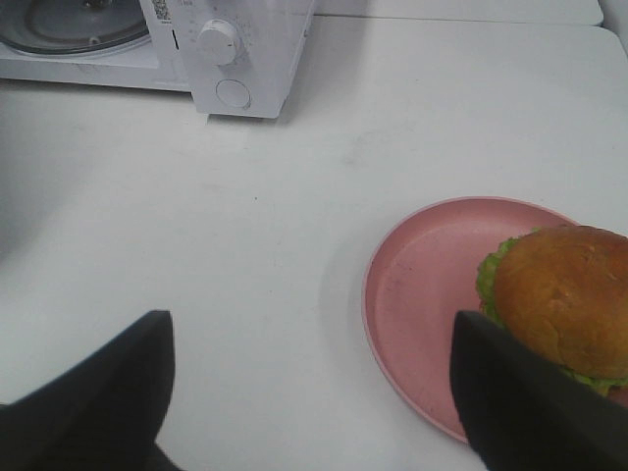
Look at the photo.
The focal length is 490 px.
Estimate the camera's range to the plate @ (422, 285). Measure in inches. ~15.6 inches
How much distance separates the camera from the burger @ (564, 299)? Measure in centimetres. ~26.0 centimetres
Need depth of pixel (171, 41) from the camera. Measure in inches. ~18.5 inches
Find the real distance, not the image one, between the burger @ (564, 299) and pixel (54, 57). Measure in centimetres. ~56.0 centimetres
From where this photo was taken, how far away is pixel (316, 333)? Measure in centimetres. ~37.9 centimetres
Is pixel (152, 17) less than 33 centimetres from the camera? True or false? false
